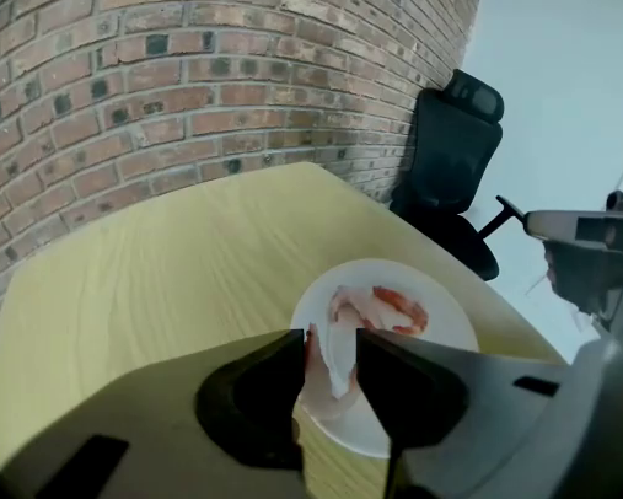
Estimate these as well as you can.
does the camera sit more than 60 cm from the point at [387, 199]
yes
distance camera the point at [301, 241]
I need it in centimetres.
approx. 20.3 cm
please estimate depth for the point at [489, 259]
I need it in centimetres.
approx. 63.7 cm
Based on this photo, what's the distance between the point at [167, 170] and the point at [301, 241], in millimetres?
approx. 402 mm
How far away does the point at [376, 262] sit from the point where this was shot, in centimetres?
approx. 17.5 cm
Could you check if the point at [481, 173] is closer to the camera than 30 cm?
no
